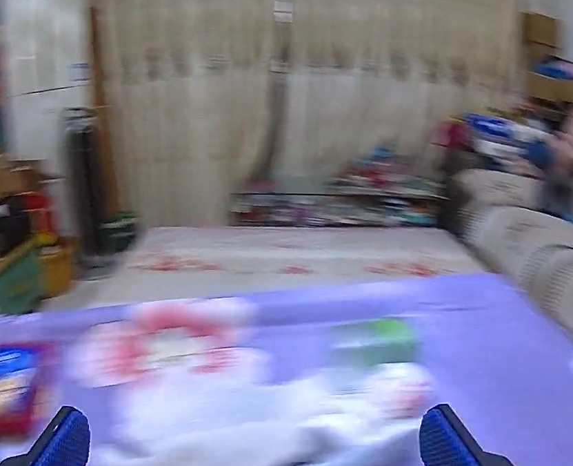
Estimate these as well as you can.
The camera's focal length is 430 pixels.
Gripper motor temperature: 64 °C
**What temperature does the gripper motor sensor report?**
64 °C

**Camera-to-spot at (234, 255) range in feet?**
About 6.8 feet

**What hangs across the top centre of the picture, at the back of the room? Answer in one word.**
Curtains

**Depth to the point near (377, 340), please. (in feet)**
About 1.0 feet

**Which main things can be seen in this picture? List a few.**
Curtains, tables, a green and white object, cushioned seating

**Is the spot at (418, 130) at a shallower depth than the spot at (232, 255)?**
No

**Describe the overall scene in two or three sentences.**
This is a blurry indoor view of a cluttered room, with a purple surface in front that has a red and white flower-like pattern and a green and white object on it. Behind it is a pale surface with reddish markings, and long cream curtains hang at the back. Padded seating with items piled on it is on the right, and the tips of a blue gripper show at the bottom.

